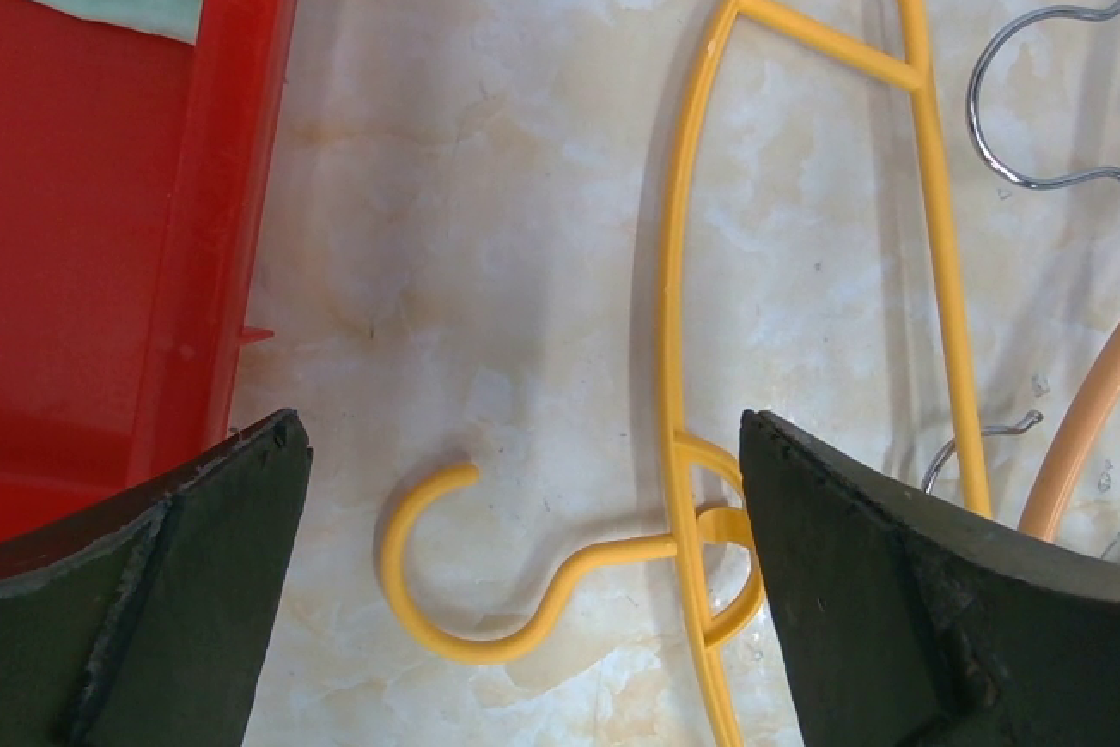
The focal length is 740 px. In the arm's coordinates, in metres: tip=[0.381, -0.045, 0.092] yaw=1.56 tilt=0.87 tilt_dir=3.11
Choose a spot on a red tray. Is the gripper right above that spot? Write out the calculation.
Red tray: pixel (26, 146)
Spot straight below the gripper: (513, 399)
Error right in the image ≈ -0.141 m
Error up in the image ≈ 0.071 m
Image right, in the arm's axes = (cos(yaw), sin(yaw)) = (cos(1.56), sin(1.56)) = (0.011, 1.000)
Image up, in the arm's axes = (-sin(yaw), cos(yaw)) = (-1.000, 0.011)
Move = error right × image right + error up × image up = -0.141 × (0.011, 1.000) + 0.071 × (-1.000, 0.011) = (-0.073, -0.140) m
Target = tip + move = (0.381, -0.045) + (-0.073, -0.140) = (0.308, -0.185) m
Distance to move = √((-0.073)² + (-0.140)²) = 0.158 m
Lined up (within 0.02 m)? 0.158 ≥ 0.02, so no
